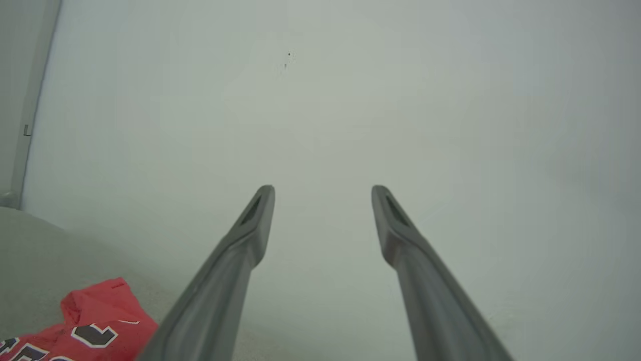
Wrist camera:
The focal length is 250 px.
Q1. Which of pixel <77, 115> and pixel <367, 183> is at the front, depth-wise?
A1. pixel <367, 183>

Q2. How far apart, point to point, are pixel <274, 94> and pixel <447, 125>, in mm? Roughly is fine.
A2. 392

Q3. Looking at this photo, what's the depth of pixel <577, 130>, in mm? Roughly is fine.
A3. 455

